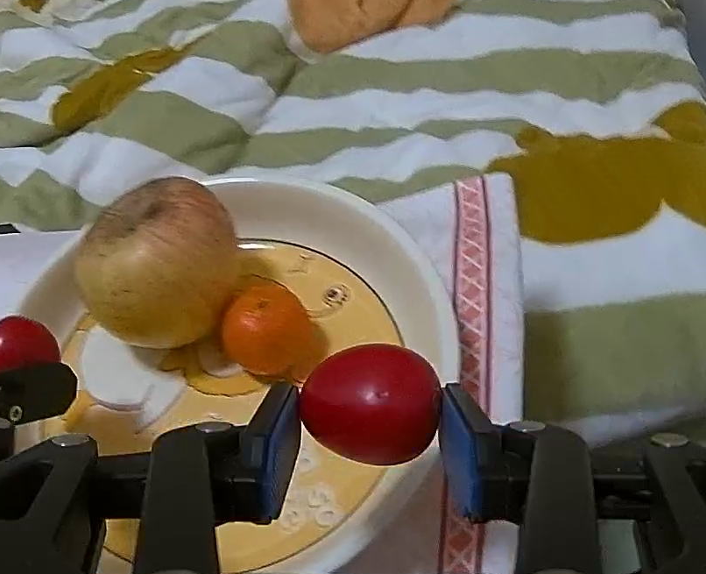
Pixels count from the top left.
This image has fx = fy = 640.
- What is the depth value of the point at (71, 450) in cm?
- 9.1 cm
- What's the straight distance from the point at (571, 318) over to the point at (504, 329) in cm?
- 15.5 cm
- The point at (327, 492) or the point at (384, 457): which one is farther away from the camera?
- The point at (327, 492)
